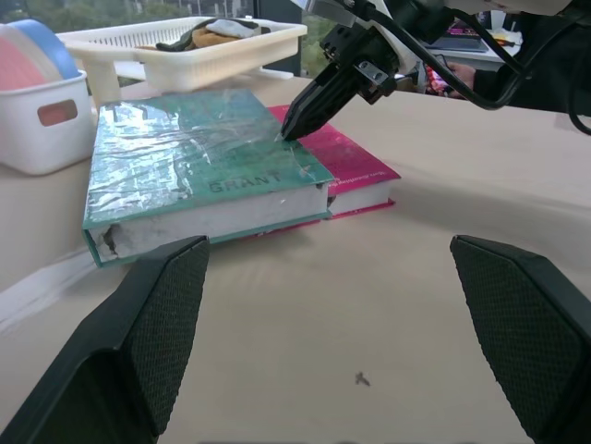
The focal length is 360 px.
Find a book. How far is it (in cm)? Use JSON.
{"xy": [187, 166], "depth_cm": 26.3}
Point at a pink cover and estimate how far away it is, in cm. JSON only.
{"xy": [355, 170], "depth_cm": 31.5}
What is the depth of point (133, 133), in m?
0.31
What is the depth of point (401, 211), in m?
0.32
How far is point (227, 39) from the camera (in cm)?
54.2
